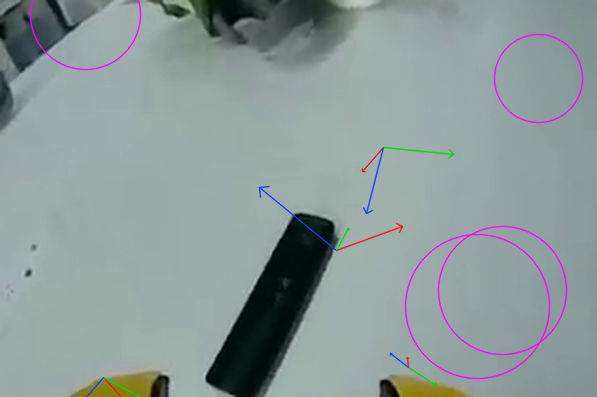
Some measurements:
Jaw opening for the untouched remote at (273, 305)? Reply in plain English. I'd put it at 4.1 cm.
